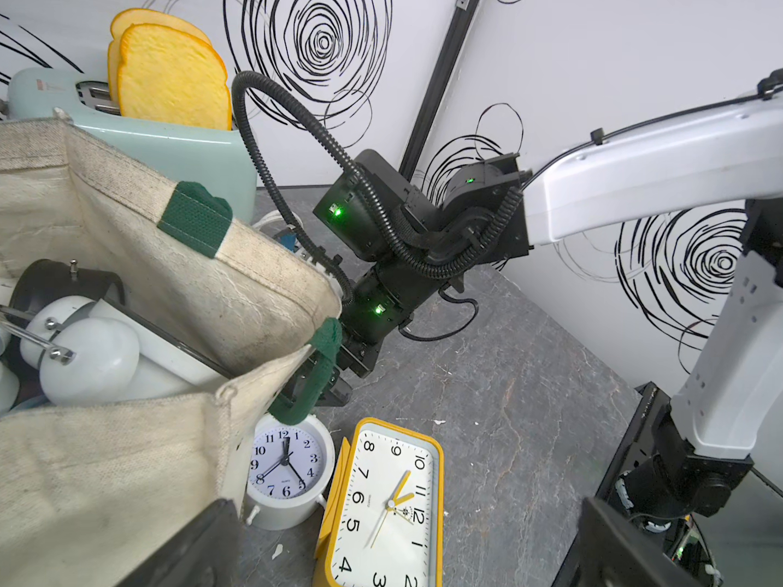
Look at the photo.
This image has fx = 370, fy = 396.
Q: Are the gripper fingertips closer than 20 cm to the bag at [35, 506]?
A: yes
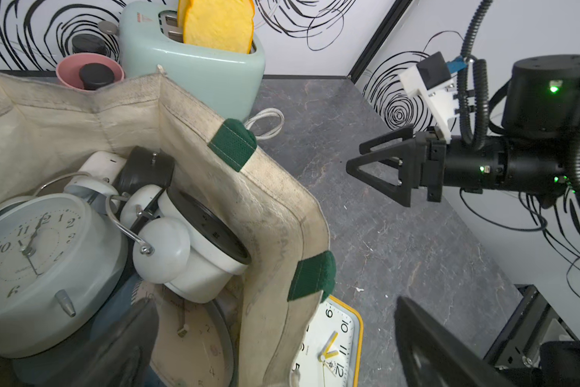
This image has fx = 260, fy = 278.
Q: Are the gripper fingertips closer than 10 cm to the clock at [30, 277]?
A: no
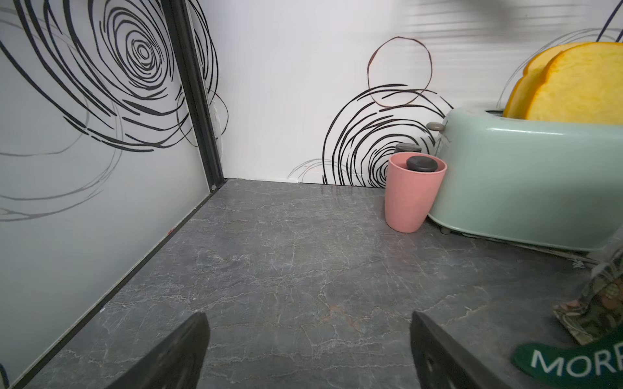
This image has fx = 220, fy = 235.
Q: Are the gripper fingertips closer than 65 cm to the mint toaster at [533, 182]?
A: yes
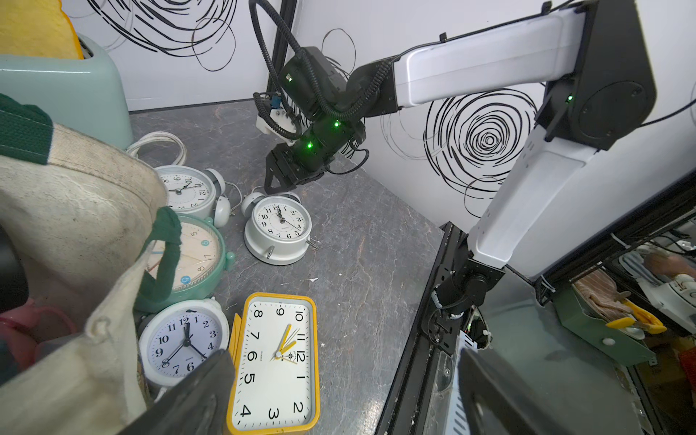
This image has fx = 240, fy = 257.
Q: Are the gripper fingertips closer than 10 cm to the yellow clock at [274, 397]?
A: no
